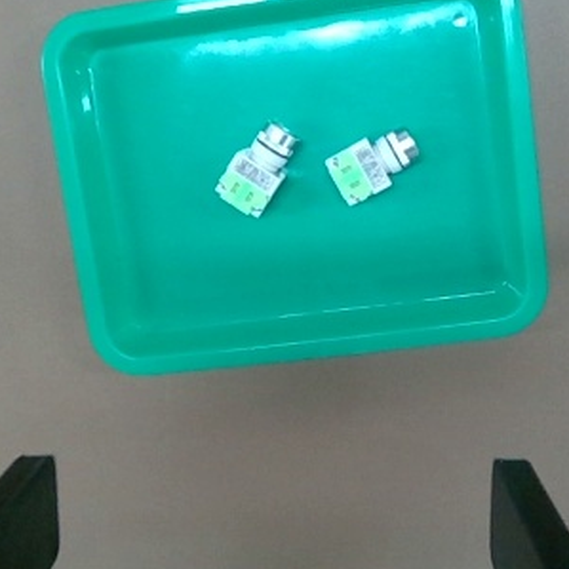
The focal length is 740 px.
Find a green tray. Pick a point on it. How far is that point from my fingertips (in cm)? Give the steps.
Where the fingertips would meet: pixel (277, 475), depth ≈ 16.4 cm
Green tray: pixel (162, 84), depth ≈ 54.2 cm
Forward = object depth - fingertip depth = 54.2 - 16.4 = 37.8 cm
Right of the fingertips ≈ -10.8 cm
Down from the fingertips ≈ -14.5 cm
Total distance = √(forward² + right² + down²) = √(37.8² + (-10.8)² + (-14.5)²) = 41.9 cm
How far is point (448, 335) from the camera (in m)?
0.54
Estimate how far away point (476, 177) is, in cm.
54.0
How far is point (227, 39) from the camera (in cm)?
53.4
